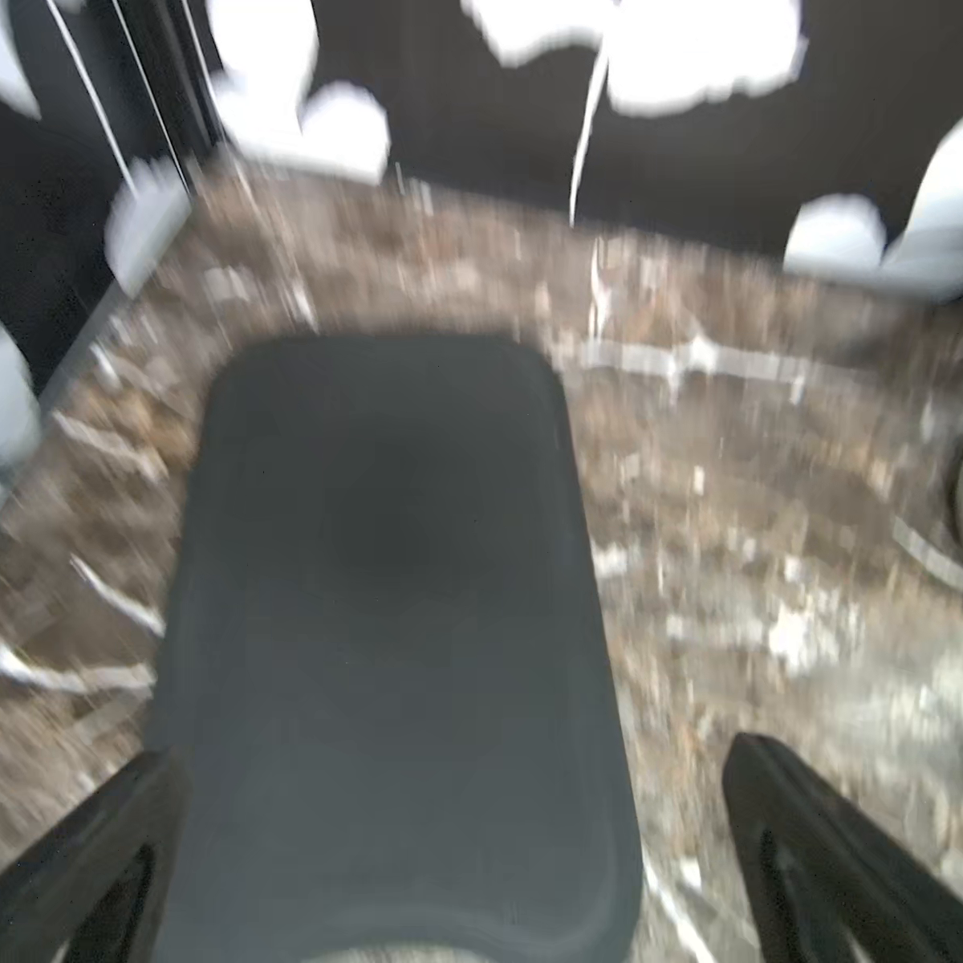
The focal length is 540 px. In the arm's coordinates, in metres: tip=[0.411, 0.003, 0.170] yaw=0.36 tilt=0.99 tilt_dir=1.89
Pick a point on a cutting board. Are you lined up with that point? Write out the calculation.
Cutting board: pixel (391, 541)
Spot straight below the gripper: (420, 792)
Offset right in the picture ≈ -0.017 m
Offset up in the picture ≈ 0.103 m
Picture right, in the arm's axes = (cos(yaw), sin(yaw)) = (cos(0.36), sin(0.36)) = (0.936, 0.352)
Picture up, in the arm's axes = (-sin(yaw), cos(yaw)) = (-0.352, 0.936)
Move = offset right × picture right + offset up × picture up = -0.017 × (0.936, 0.352) + 0.103 × (-0.352, 0.936) = (-0.052, 0.090) m
Goal = tip + move = (0.411, 0.003) + (-0.052, 0.090) = (0.359, 0.093) m
Distance to move = √((-0.052)² + 0.090²) = 0.104 m
Lined up (within 0.02 m)? 0.104 ≥ 0.02, so no
